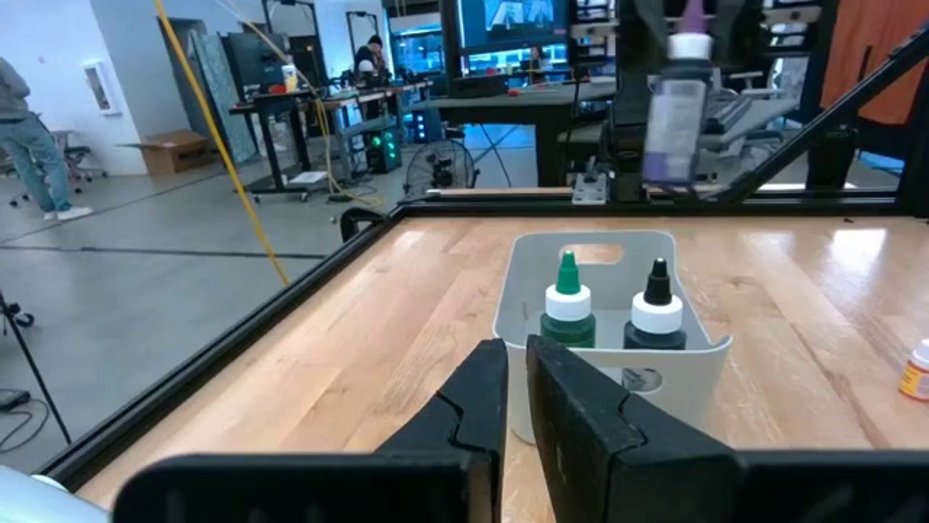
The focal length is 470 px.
Which of the purple-tipped bottle near <678, 100> or the green-tipped bottle near <569, 321> leaves more empty space between itself and the bottom of the image?
The purple-tipped bottle

Want the purple-tipped bottle near <678, 100> farther from the image centre? Push it from which side, left or right?
Left

